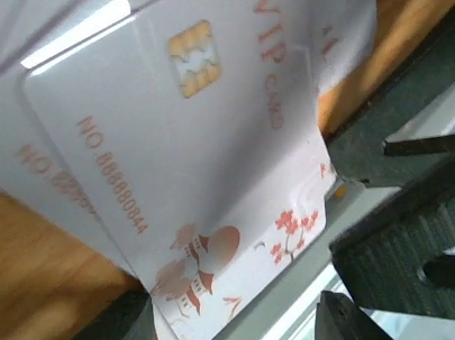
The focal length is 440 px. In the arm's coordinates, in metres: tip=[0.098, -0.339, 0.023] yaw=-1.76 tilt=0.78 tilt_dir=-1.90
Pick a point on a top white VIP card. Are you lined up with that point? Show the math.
Top white VIP card: at (175, 111)
Where the gripper would land, going straight down: (202, 287)
Offset right in the picture ~ -0.003 m
Offset up in the picture ~ 0.046 m
Picture right, in the arm's axes = (cos(yaw), sin(yaw)) = (cos(-1.76), sin(-1.76)) = (-0.188, -0.982)
Picture up, in the arm's axes = (-sin(yaw), cos(yaw)) = (0.982, -0.188)
Move = offset right * picture right + offset up * picture up = -0.003 * (-0.188, -0.982) + 0.046 * (0.982, -0.188) = (0.046, -0.006) m
Goal = tip + move = (0.098, -0.339) + (0.046, -0.006) = (0.144, -0.345) m
Distance to move = sqrt(0.046**2 + (-0.006)**2) = 0.046 m
Lined up (within 0.02 m)? 0.046 >= 0.02, so no
